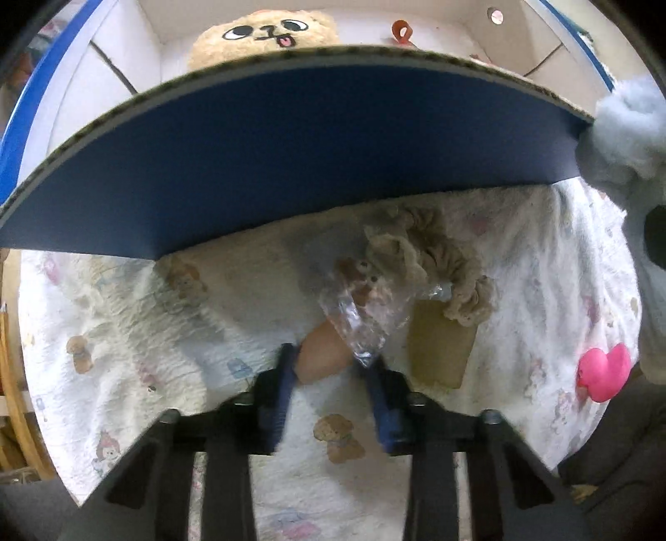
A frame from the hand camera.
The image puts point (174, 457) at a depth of 5.0 cm.
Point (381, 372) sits 9.4 cm from the camera.
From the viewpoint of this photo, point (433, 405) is 7.5 cm away.
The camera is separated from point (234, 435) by 6.2 cm.
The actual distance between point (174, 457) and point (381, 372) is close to 7.9 cm.
